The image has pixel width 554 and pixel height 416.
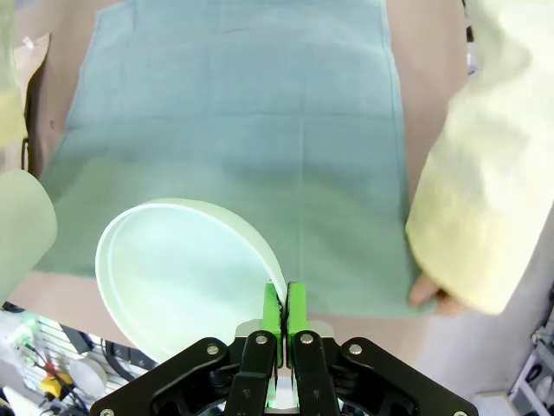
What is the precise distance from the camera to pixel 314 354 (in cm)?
9.7

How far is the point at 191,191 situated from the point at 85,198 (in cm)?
15.5

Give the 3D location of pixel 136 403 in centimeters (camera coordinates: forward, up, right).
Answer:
(7.5, -5.6, -4.2)

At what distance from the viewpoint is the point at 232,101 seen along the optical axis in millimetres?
347

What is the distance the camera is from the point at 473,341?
1347mm

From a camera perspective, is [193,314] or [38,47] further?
[38,47]

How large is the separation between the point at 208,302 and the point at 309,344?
3.63 inches

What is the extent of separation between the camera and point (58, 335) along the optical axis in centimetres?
65.5

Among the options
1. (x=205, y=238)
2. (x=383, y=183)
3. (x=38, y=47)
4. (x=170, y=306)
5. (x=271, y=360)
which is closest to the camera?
(x=271, y=360)

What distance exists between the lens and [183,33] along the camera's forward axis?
34.4 centimetres

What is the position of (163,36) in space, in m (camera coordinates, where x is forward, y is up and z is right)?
(0.347, 0.230, -0.149)

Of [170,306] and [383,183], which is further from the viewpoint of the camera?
[383,183]

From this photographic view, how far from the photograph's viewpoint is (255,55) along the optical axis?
33.8 centimetres

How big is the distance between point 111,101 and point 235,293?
34.1 centimetres

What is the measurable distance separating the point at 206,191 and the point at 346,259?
0.164 meters

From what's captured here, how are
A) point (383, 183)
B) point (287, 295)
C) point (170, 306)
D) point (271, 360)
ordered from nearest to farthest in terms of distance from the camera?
point (271, 360) → point (287, 295) → point (170, 306) → point (383, 183)

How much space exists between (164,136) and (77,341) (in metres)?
0.628

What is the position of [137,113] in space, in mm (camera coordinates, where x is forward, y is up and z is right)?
(353, 125, -175)

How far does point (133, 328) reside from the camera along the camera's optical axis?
0.579 ft

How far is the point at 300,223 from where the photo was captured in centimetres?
32.3

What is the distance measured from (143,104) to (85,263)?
8.36 inches

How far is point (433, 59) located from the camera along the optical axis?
12.77 inches

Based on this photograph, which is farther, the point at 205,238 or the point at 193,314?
the point at 193,314
